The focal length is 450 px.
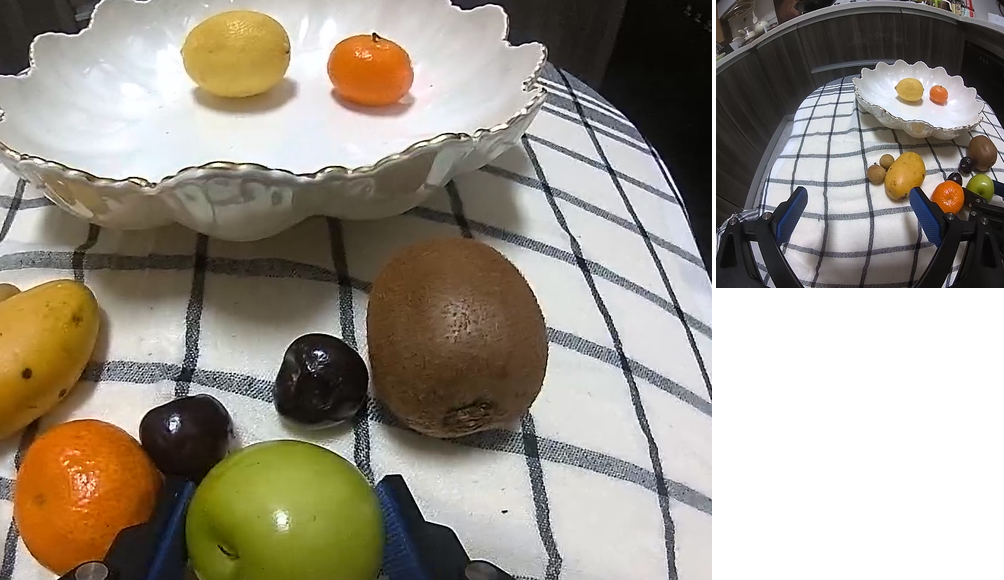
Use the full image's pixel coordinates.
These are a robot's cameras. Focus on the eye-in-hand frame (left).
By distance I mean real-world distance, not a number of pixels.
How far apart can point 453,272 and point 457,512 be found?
73 mm

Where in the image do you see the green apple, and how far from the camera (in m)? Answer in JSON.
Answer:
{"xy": [285, 536], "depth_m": 0.080}

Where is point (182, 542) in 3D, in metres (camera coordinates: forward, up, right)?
(0.086, -0.057, -0.039)

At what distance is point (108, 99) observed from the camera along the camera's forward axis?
9.40 inches

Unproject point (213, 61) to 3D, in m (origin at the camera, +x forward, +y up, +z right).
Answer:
(0.215, 0.127, -0.070)

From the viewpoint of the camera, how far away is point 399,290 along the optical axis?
0.422ft

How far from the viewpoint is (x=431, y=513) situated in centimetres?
12.6

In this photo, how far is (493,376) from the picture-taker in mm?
113

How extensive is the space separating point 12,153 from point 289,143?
13.3 centimetres

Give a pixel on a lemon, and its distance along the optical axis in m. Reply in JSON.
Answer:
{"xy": [236, 53], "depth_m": 0.212}

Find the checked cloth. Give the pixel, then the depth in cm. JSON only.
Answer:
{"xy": [606, 488], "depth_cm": 13.4}

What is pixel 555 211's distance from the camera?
0.220 meters

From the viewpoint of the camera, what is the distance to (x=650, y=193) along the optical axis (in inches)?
9.85

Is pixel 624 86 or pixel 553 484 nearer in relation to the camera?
pixel 553 484

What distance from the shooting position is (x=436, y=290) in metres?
0.123

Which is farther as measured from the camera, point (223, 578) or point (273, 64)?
point (273, 64)

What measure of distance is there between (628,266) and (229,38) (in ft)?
0.768

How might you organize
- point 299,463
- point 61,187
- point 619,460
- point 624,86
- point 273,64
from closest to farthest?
1. point 299,463
2. point 61,187
3. point 619,460
4. point 273,64
5. point 624,86

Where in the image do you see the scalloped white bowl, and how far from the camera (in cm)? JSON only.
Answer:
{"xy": [103, 106], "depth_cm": 23.4}

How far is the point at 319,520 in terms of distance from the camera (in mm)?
84

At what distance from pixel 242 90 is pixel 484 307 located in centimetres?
18.7
